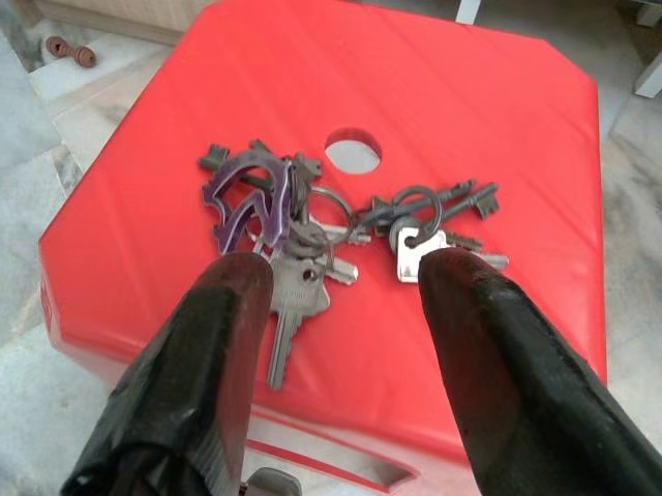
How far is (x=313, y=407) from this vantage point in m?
0.162

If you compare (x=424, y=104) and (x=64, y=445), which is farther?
(x=64, y=445)

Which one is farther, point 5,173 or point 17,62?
point 17,62

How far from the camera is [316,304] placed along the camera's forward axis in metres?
0.177

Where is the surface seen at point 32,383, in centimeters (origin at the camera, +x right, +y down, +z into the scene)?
(-41.0, 19.3, 57.3)

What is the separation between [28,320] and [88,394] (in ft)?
0.521

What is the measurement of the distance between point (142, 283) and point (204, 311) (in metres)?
0.136

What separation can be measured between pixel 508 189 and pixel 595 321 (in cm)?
7.4

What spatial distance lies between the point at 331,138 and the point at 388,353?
0.397 ft

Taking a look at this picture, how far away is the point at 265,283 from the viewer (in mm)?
94

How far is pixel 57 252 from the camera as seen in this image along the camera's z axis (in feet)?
0.641

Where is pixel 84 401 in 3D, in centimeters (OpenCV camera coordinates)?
(-33.2, 21.3, 56.1)

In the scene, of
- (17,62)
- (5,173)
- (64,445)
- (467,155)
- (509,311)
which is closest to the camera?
(509,311)

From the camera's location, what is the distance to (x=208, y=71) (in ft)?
0.812

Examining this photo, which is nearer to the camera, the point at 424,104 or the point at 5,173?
the point at 424,104

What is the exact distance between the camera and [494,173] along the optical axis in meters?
0.217

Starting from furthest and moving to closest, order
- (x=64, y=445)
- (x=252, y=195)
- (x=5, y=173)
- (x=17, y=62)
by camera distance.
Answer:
(x=17, y=62), (x=5, y=173), (x=64, y=445), (x=252, y=195)

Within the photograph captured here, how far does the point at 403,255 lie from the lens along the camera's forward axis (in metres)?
0.188

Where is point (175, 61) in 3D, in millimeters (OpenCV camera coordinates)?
(-94, -110, 252)

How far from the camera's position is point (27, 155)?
77.0cm

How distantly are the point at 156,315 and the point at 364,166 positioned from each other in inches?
4.92

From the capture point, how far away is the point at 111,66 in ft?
2.872

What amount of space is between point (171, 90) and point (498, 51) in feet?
0.652
